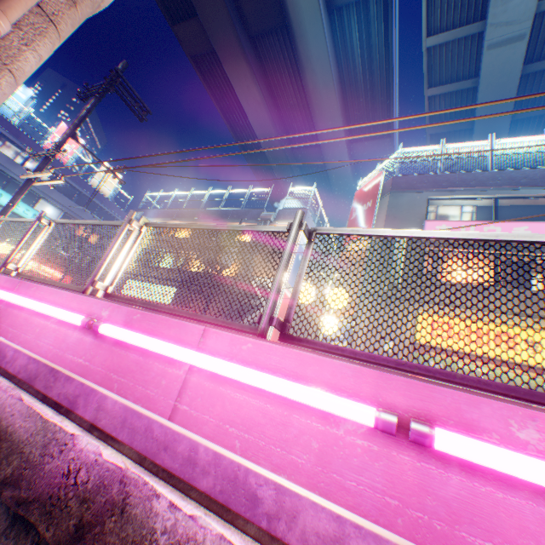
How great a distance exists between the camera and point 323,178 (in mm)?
34500

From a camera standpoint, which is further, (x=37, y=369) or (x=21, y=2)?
(x=21, y=2)

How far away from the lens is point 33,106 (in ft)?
95.2

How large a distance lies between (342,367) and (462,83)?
88.6 ft

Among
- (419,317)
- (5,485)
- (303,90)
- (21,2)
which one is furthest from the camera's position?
(303,90)

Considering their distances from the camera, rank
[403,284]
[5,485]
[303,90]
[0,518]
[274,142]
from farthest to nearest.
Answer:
[274,142] → [303,90] → [403,284] → [0,518] → [5,485]

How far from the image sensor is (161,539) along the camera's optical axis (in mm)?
1028

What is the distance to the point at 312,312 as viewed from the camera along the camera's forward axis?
1983cm

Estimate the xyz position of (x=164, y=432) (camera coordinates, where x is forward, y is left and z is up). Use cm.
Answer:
(127, 50, -75)

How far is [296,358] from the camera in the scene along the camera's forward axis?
1687 mm

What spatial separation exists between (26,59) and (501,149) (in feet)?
23.0

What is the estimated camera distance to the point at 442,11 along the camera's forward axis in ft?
56.7

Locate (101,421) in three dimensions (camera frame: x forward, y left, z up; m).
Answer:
(1.43, 0.90, -0.78)

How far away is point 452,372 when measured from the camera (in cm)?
177

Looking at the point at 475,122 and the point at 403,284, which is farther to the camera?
the point at 475,122

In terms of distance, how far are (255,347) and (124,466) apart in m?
0.89

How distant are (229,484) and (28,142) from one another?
38.8 meters

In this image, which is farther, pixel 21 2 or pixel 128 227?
pixel 128 227

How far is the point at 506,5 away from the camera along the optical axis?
15047mm

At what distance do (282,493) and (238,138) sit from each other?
1449 inches

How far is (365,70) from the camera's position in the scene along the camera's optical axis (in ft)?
73.6

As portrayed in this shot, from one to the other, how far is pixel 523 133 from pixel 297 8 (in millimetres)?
20065

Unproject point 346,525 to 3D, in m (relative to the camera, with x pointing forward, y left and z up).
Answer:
(0.89, -0.24, -0.83)
